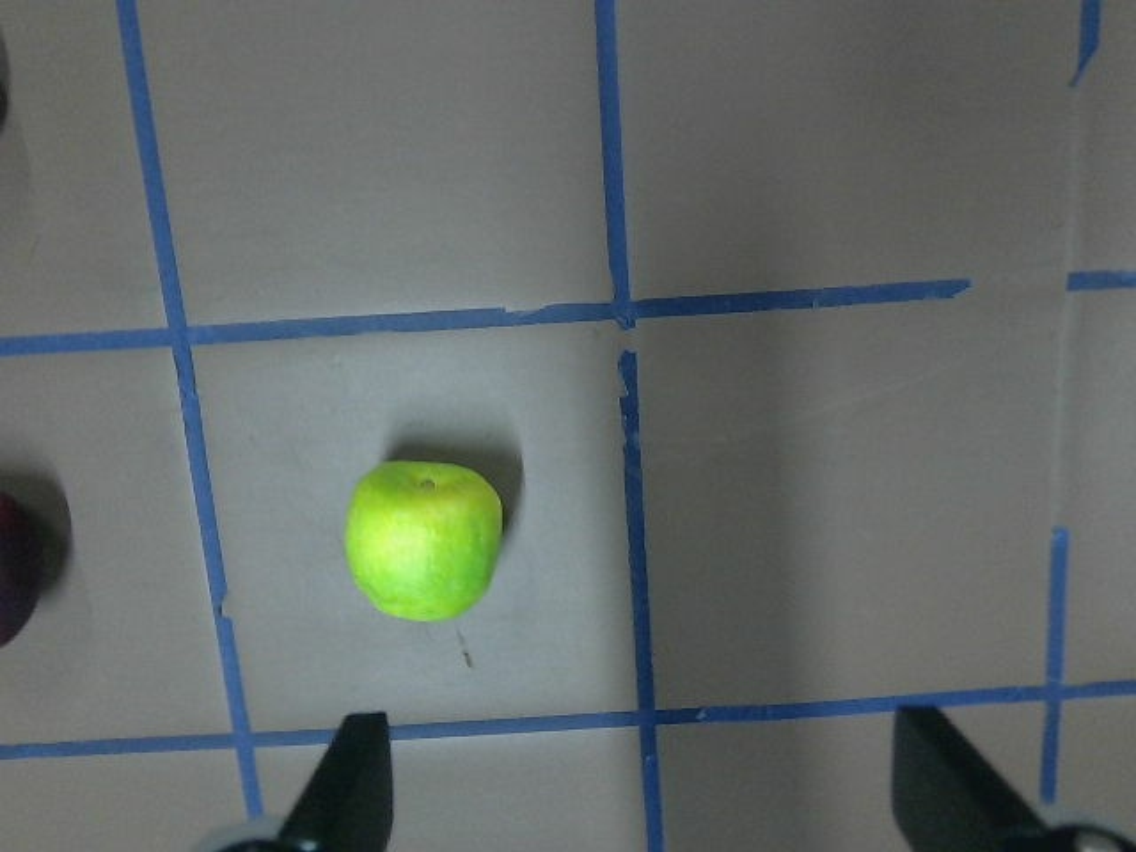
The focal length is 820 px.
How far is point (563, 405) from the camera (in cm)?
45.0
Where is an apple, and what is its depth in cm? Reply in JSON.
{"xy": [423, 519], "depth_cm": 38.8}
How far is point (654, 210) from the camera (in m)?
0.429
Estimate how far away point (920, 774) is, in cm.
13.3
